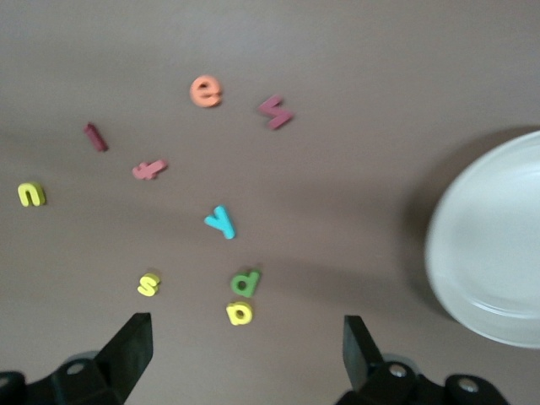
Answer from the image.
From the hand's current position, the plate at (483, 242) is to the right.
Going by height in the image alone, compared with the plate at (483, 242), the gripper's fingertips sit lower.
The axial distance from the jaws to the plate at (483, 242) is 0.132m.
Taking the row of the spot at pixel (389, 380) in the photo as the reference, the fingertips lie above it.
